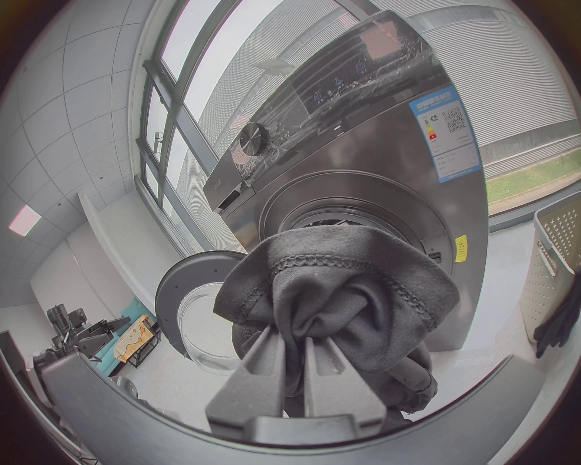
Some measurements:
What distance separates the garment at (339,296) from the camera? Don't guess: give 'none' if it isn't shown.
72 mm
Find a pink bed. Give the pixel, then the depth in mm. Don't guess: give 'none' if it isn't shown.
none
From where this photo was taken, how far away is the surface at (298,135)?
210 mm
Find a washing machine. Give the pixel, then the depth in mm. Don't guess: give 'none' if it isn't shown.
(375,182), 206 mm
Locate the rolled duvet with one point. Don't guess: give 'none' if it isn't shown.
none
